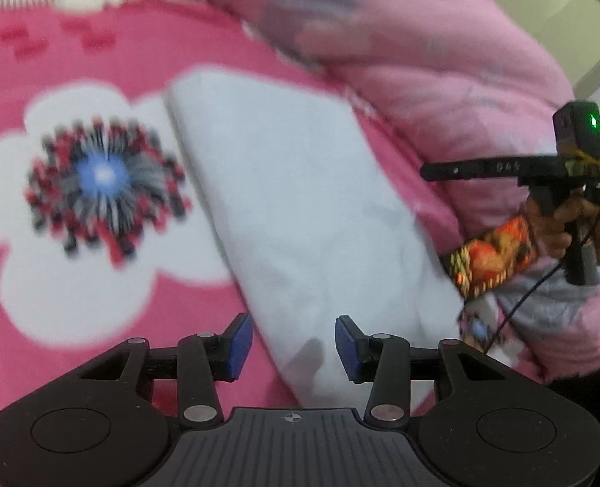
(1) What's the camera-distance offset of the spot at (x=396, y=216) beyond the spot at (x=286, y=229)?
Solution: approximately 3 inches
(2) I'm trying to figure out if the puffy pale pink quilt at (x=454, y=79) or the spot at (x=162, y=312) is closer to the camera. Which?
Solution: the spot at (x=162, y=312)
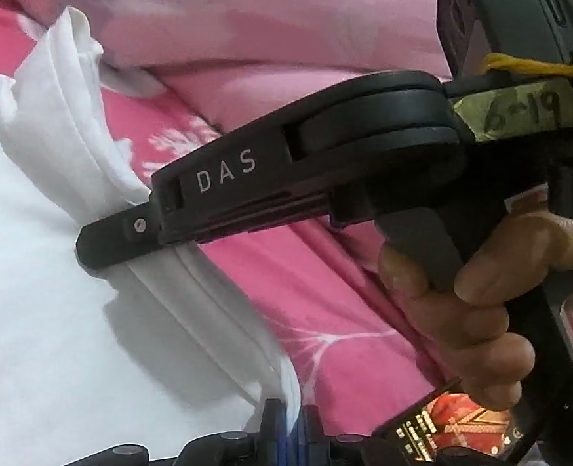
(3) What's the camera-distance offset of the spot at (x=423, y=384) beyond the spot at (x=311, y=190)?
Solution: approximately 10 inches
(4) I'm trying to figure out if the spot at (x=261, y=305) or the spot at (x=511, y=376) is closer to the camera. Which?
Solution: the spot at (x=511, y=376)
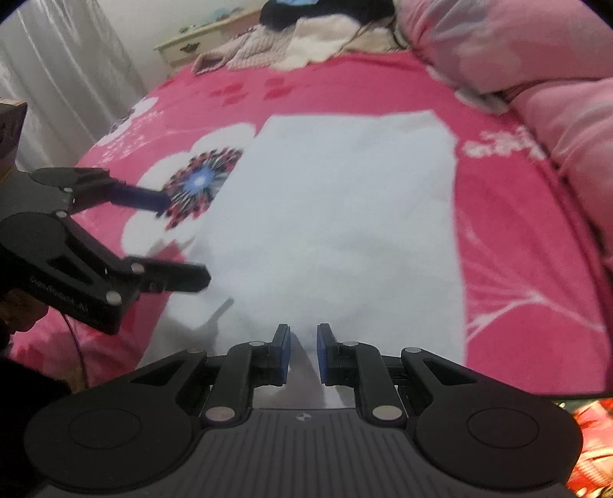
(5) What's the camera-distance offset of the spot at (x=103, y=74) beyond the white garment at (x=337, y=215)?
Solution: approximately 29 inches
(6) I'm trying to figure out if the spot at (x=494, y=206) or the spot at (x=102, y=140) is closer to the camera. Which?
Solution: the spot at (x=494, y=206)
